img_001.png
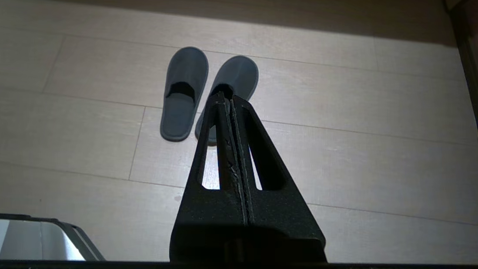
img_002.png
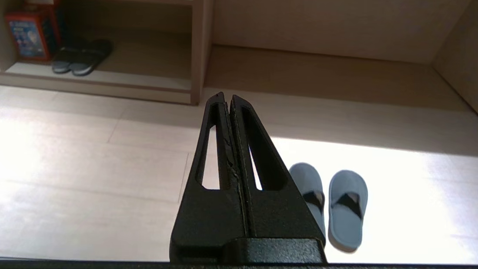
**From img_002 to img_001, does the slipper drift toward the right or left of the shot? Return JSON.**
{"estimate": "left"}

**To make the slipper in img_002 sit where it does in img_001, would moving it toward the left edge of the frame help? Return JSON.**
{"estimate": "yes"}

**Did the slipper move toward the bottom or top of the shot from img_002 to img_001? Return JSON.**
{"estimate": "top"}

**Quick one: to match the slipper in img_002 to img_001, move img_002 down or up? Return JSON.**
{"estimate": "up"}

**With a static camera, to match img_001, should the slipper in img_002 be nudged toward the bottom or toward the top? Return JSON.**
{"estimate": "toward the top"}

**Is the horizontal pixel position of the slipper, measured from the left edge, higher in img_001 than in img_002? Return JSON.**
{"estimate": "no"}

